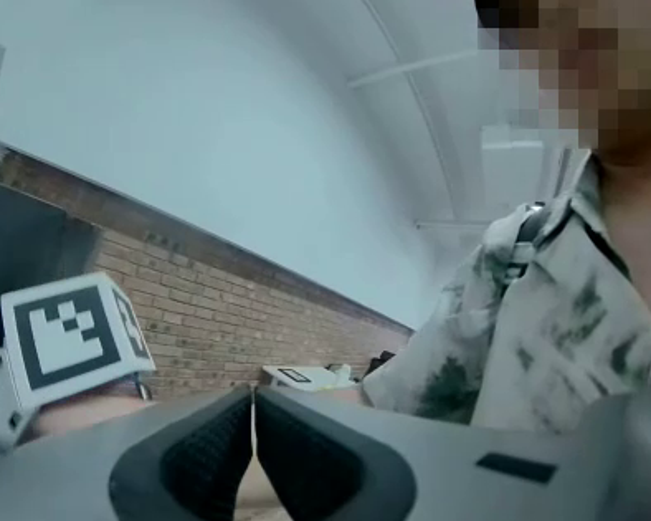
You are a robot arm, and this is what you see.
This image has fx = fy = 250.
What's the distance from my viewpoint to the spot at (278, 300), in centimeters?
170.4 cm
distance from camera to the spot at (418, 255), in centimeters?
390.9 cm
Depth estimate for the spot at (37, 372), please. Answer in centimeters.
6.2 cm
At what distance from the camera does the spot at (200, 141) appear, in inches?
38.0 in
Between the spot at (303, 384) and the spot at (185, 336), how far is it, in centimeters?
84.9 cm
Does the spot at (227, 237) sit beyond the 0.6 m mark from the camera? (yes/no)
yes
